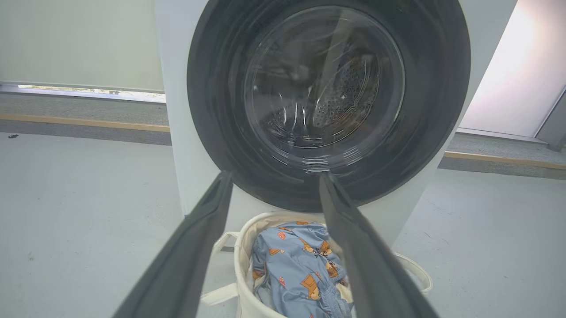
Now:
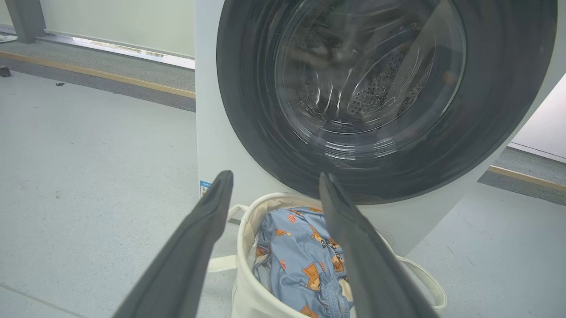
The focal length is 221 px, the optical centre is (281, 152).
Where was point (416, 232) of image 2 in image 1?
[395, 225]
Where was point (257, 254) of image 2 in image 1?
[254, 277]
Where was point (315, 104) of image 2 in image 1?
[283, 123]
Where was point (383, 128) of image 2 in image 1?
[348, 138]
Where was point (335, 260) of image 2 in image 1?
[328, 267]
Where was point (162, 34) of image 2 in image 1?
[120, 72]
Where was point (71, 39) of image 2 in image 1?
[19, 88]
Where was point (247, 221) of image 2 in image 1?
[240, 246]
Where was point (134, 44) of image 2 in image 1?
[91, 85]
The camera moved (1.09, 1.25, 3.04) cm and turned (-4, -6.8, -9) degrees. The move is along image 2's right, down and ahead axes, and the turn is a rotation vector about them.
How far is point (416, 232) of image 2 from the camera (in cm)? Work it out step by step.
In image 1: (395, 225)
Lens distortion: small
With the camera's turn undone = (395, 225) rotated by (4, 6.8, 9) degrees = (414, 232)
Parallax in x = 414 - 416 = -2 px, too small to triangulate
Estimated depth ≈ 53.8 cm
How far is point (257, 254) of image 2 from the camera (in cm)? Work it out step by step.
In image 1: (254, 277)
Lens distortion: small
With the camera's turn undone = (254, 277) rotated by (4, 6.8, 9) degrees = (264, 253)
Parallax in x = 264 - 257 = 7 px, too small to triangulate
Estimated depth ≈ 45.8 cm
